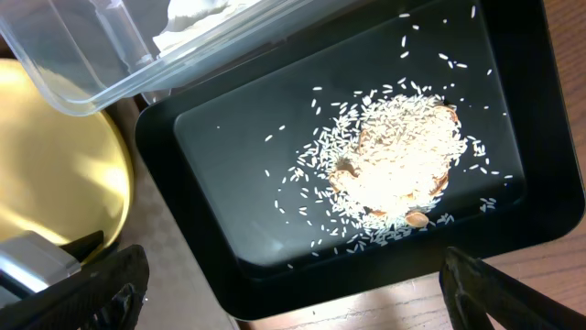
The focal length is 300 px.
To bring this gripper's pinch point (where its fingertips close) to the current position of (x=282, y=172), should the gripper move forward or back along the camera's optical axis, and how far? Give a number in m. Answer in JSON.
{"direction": "forward", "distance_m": 0.154}

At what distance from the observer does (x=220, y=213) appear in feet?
0.873

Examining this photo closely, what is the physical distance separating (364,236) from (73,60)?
0.240 meters

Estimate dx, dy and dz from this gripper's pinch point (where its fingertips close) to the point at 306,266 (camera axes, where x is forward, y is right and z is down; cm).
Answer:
(17.5, 1.5, 5.8)

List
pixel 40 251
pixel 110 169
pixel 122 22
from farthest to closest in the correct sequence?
1. pixel 110 169
2. pixel 122 22
3. pixel 40 251

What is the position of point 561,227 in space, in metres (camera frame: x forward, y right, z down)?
(0.206, 0.190, 0.045)

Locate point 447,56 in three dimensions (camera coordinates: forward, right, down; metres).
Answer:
(0.213, 0.113, -0.077)

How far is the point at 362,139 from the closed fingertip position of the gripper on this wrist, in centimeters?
15.8

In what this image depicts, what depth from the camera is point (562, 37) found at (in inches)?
8.02

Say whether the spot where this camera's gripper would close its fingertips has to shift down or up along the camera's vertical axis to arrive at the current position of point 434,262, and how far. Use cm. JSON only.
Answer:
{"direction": "down", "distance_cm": 4.1}

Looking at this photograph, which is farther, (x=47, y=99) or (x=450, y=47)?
(x=450, y=47)

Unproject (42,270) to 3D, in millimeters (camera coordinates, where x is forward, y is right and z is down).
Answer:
(172, -145, 63)

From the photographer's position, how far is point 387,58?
21.8 cm

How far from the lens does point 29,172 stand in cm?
27.7

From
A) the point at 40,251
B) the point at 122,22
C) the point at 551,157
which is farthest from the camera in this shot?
the point at 122,22

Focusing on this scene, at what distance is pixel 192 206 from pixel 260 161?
0.226 ft

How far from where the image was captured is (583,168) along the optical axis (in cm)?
22.4

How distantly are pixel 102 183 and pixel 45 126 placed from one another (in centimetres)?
7.0

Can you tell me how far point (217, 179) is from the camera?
0.846 feet

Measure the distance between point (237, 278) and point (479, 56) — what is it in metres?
0.266

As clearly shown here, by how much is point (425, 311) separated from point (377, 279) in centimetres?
8.0

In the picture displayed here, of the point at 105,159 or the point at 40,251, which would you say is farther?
the point at 105,159

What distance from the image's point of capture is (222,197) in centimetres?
26.2

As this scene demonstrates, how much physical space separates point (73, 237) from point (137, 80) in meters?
0.231

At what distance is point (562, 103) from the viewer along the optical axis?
183 millimetres

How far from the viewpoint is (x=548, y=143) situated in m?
0.201

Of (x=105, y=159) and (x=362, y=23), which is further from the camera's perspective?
(x=105, y=159)
